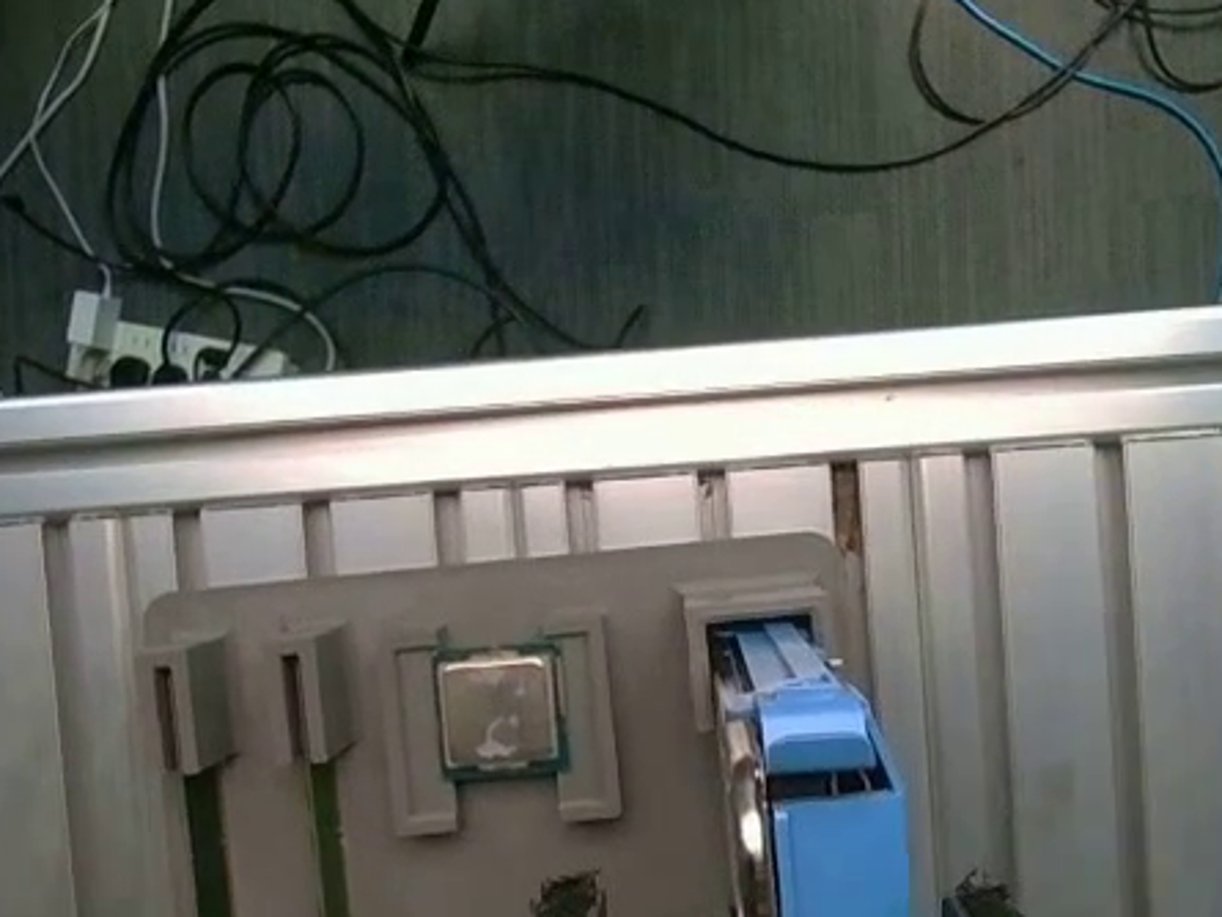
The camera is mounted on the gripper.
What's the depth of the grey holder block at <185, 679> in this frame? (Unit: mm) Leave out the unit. 296
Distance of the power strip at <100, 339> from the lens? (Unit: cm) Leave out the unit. 112.7
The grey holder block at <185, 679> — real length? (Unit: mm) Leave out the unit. 37
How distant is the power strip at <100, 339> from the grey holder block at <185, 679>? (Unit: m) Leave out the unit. 0.985
